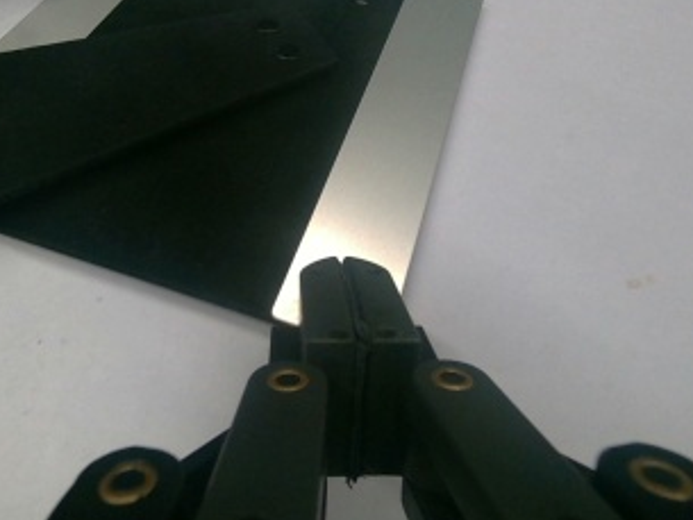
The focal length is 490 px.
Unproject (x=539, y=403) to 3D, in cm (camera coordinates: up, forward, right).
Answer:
(-3.3, 11.8, 4.4)

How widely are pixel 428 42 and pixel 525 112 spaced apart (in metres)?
0.045

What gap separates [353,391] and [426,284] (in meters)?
0.059

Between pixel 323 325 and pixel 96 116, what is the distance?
10.2 centimetres

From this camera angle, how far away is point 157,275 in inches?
4.70

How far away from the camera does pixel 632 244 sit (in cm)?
14.6

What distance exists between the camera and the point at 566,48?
0.626ft

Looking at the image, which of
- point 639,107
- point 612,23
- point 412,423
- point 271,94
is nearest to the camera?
point 412,423

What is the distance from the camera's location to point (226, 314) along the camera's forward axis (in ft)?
0.394

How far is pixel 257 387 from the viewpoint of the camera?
0.222ft

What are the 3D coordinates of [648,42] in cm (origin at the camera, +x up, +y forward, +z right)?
(8.2, 19.8, 11.3)

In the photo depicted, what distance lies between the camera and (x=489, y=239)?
14.1cm

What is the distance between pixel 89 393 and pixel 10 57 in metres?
0.110

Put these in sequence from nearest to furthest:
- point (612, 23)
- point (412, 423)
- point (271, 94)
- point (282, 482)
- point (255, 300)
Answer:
1. point (282, 482)
2. point (412, 423)
3. point (255, 300)
4. point (271, 94)
5. point (612, 23)

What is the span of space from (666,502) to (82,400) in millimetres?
106

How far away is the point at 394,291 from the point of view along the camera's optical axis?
90mm

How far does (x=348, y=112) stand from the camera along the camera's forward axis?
15.9cm

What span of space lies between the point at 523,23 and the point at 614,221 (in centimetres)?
9.4

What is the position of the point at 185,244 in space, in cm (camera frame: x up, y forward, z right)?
(0.4, 12.5, -4.2)

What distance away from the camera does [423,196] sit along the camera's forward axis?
0.478ft

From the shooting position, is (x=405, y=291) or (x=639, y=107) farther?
(x=639, y=107)

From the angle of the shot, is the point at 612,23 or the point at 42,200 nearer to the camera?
the point at 42,200

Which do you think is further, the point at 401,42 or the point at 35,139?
the point at 401,42
